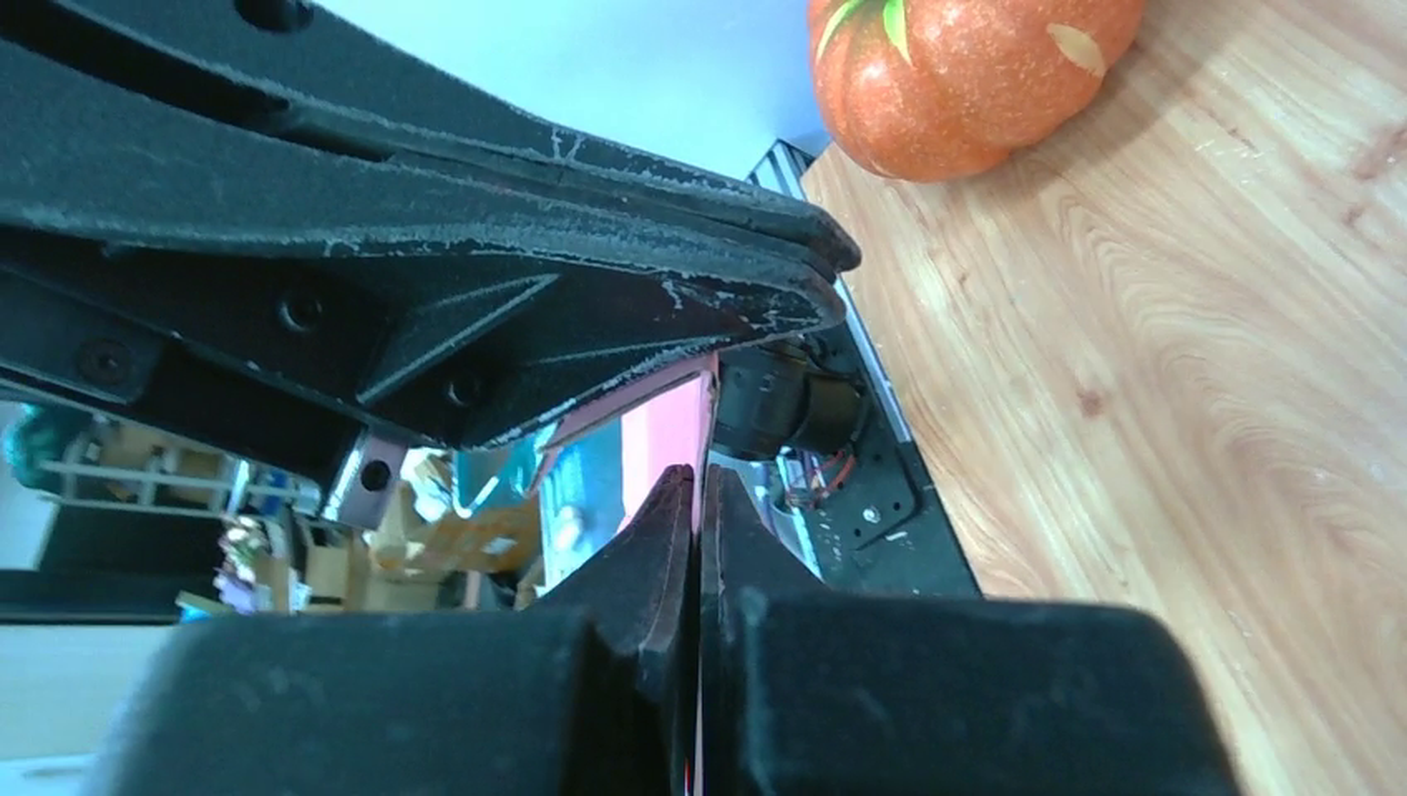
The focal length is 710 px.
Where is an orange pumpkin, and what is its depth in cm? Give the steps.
Pixel: (954, 78)
Edge pixels: (817, 91), (1097, 91)
Apparent size = 1097 - 817 = 280 px
Physical size ≈ 16.5 cm
Distance = focal length · physical size / apparent size = 710 · 16.5 / 280 = 41.8 cm
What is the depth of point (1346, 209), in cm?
32.7
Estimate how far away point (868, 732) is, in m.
0.03
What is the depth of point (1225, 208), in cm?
36.9
